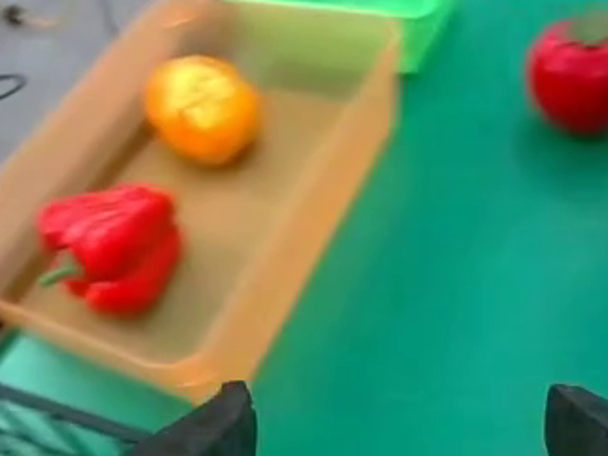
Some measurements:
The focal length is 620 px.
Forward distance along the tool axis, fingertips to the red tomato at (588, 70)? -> about 0.26 m
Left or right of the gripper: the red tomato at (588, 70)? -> right
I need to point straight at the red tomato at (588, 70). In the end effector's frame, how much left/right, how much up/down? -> right 0.12 m, then up 0.06 m
